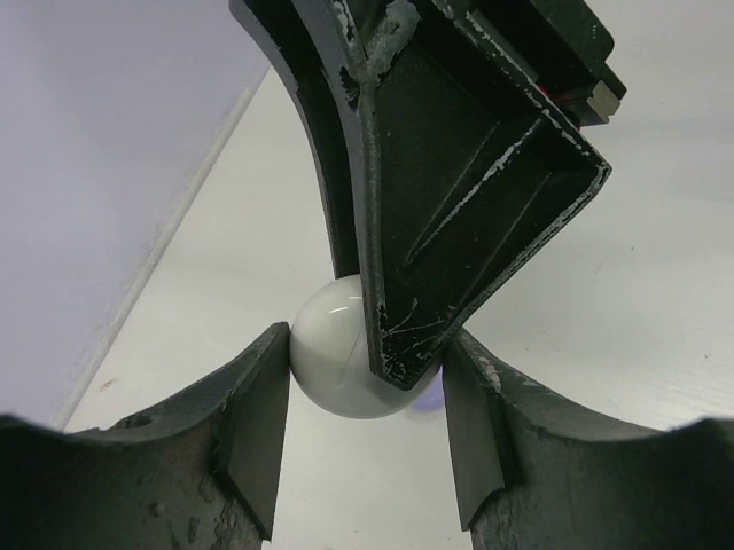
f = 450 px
1. Straight-line distance, point 278,374 to point 405,266? Use inches.
1.8 inches
2. Determine the additional camera distance of point 114,342 over point 358,500. Use inches.
8.7 inches
3. At what distance from the camera does point 452,348 appear? Use inches.
5.0 inches
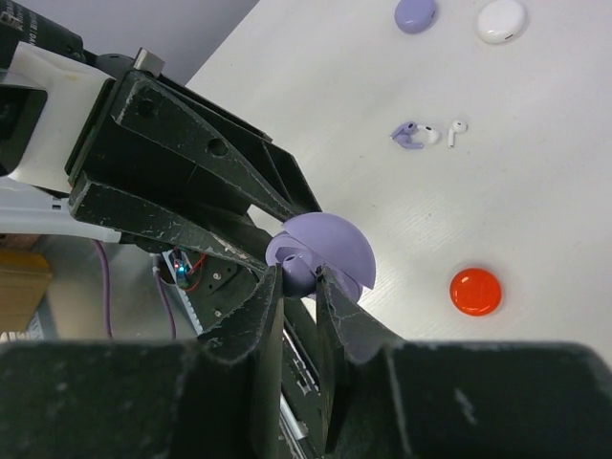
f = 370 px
4. Straight-line distance, point 517,254 to point 557,264? Use inches.
1.4 inches
5. Determine the additional camera distance of point 164,52 over point 557,264. Use inches.
11.4 inches
6. At what distance from the camera does point 284,13 appear? Use inches.
22.9 inches
